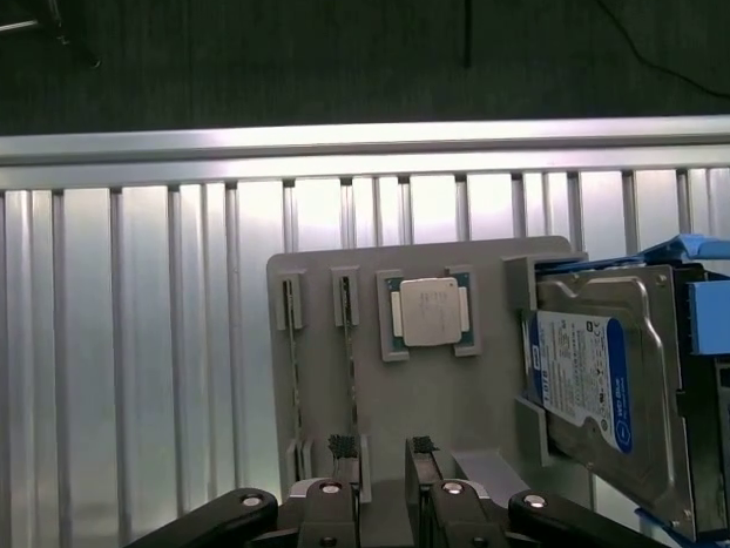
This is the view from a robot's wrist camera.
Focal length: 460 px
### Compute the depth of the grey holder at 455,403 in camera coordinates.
Estimated at 0.308 metres.

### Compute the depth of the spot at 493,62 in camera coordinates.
Estimated at 1.232 metres.

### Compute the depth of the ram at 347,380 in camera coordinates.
Estimated at 0.305 metres.

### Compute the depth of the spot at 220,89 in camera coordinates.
Estimated at 1.192 metres.

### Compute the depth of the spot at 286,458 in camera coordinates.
Estimated at 0.293 metres.

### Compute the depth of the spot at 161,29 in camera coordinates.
Estimated at 1.199 metres.

